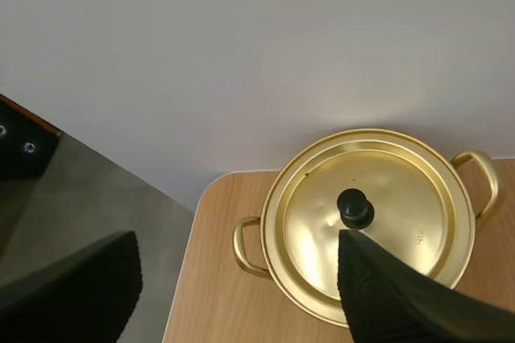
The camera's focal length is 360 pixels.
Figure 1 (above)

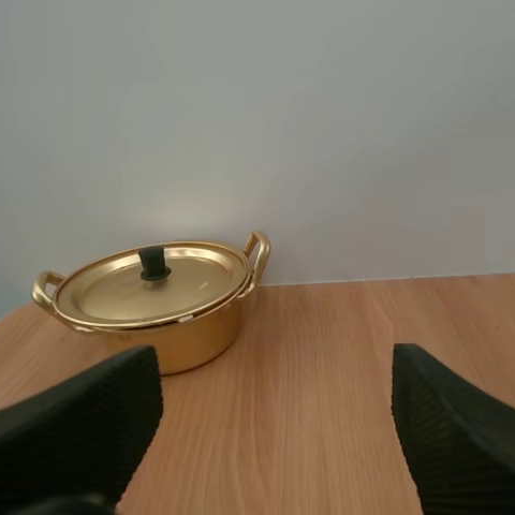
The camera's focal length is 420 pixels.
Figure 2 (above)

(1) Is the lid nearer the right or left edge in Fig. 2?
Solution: left
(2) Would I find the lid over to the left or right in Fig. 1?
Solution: right
